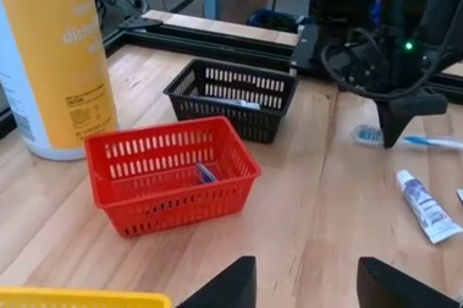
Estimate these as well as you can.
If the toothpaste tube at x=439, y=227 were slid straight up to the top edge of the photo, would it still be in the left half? no
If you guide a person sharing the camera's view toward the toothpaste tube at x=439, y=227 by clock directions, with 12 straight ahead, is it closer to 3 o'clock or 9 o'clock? 3 o'clock
